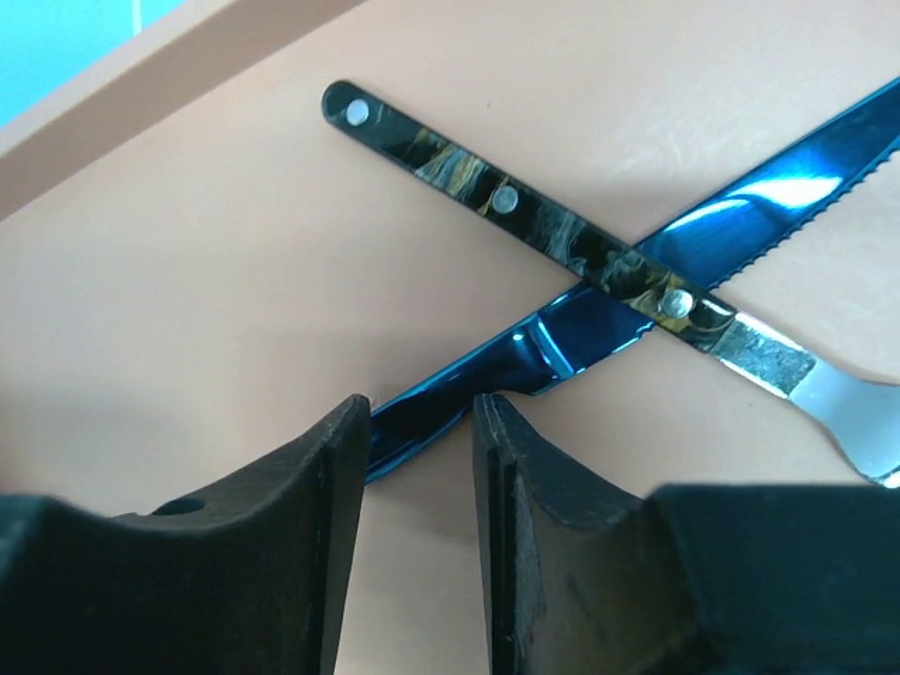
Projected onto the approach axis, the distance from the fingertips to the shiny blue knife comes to 15 mm.
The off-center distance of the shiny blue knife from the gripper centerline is 69 mm right.
